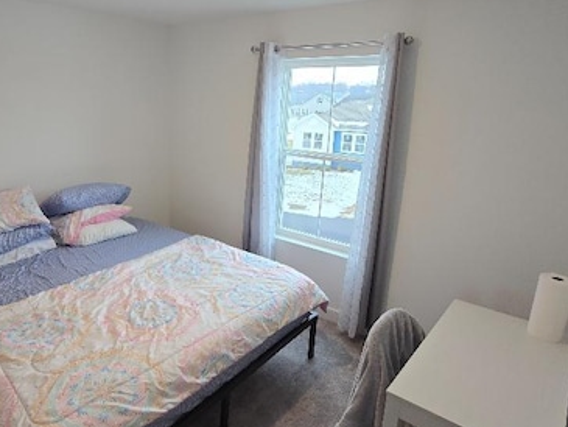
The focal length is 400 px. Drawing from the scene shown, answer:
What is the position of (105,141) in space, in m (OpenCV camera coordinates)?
(-1.57, -0.63, 3.25)

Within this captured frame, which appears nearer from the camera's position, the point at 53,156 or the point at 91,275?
the point at 91,275

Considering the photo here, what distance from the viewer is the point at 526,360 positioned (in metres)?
1.91

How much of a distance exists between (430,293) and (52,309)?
230 centimetres

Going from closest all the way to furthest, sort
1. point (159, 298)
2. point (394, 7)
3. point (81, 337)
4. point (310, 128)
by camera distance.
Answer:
point (81, 337), point (159, 298), point (394, 7), point (310, 128)

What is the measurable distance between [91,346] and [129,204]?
219 centimetres

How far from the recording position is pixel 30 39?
2.55m

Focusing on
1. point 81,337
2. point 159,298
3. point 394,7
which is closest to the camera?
point 81,337

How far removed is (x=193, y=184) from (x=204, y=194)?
161 mm

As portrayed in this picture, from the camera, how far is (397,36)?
253 centimetres

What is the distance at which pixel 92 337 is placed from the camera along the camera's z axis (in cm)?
172

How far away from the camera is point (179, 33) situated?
3.51 metres

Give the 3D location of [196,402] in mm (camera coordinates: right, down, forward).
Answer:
(-393, 817, 1730)

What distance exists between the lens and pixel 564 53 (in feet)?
7.37

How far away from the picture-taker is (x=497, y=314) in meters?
2.26

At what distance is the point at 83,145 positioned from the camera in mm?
3081

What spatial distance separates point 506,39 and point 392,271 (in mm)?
1513

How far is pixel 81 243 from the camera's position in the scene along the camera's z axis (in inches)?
106

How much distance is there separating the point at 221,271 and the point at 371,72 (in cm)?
169

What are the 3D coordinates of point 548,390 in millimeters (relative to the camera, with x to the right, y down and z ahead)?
(956, 656, 1736)

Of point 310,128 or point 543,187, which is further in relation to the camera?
point 310,128

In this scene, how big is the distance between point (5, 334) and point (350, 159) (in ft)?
7.91

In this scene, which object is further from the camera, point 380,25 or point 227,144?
point 227,144
